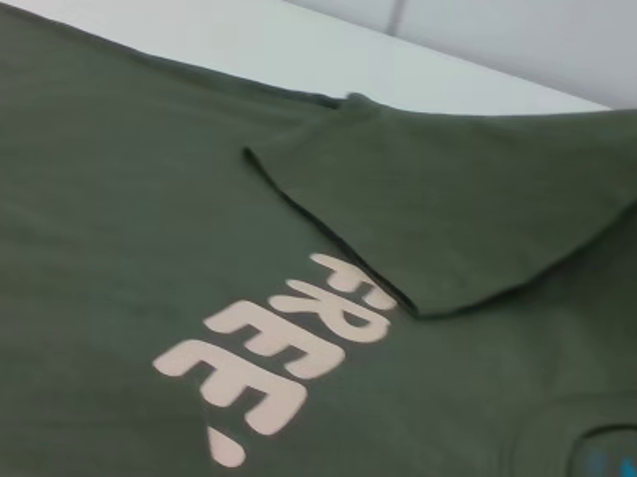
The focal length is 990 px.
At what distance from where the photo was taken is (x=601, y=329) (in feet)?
1.556

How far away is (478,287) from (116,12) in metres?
0.461

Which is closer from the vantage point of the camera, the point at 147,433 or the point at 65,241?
the point at 147,433

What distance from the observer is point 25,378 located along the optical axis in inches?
13.39

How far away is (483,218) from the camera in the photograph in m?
0.551

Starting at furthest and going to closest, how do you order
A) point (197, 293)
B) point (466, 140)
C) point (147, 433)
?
1. point (466, 140)
2. point (197, 293)
3. point (147, 433)

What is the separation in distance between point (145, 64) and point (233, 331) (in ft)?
1.121

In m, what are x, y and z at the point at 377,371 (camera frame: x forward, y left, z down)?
(0.397, -0.023, 0.053)

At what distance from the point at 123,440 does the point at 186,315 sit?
83 millimetres

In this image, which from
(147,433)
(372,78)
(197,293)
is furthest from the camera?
(372,78)

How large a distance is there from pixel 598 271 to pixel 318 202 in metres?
0.145

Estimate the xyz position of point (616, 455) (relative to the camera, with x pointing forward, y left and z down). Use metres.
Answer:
(0.387, -0.111, 0.081)

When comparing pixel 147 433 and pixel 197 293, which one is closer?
pixel 147 433

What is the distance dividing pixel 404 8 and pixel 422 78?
144 millimetres

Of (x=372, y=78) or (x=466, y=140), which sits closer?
(x=466, y=140)

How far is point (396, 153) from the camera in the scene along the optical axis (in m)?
0.611

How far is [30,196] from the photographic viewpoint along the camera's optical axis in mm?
465

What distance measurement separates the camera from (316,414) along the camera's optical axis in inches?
14.22

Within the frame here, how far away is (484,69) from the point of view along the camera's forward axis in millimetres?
914

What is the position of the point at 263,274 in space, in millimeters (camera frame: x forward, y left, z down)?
(448, 25, 16)

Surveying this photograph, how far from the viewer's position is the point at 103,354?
0.362 m

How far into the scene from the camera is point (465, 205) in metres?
0.561

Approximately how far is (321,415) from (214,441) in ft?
0.144
